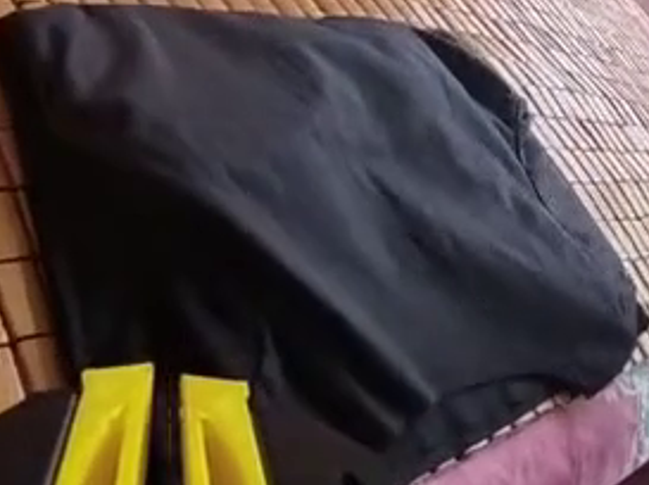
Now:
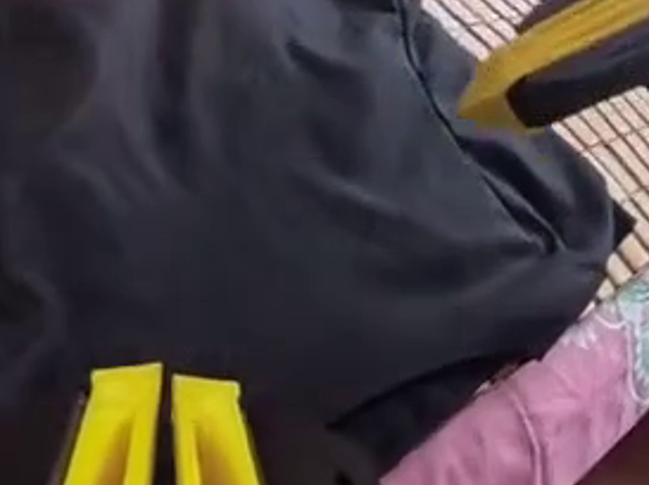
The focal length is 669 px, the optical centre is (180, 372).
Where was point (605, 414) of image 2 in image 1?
[616, 456]
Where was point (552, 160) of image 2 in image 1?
[606, 260]
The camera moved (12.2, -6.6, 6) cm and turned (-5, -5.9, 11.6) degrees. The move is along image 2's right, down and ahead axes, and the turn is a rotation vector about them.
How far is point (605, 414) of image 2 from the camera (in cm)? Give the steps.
Same point in image 1: (616, 456)
Lens distortion: too large to triangulate
Estimated depth: about 32.4 cm
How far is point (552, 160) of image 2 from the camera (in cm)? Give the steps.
Same point in image 1: (606, 260)
Lens distortion: too large to triangulate
Estimated depth: about 34.3 cm
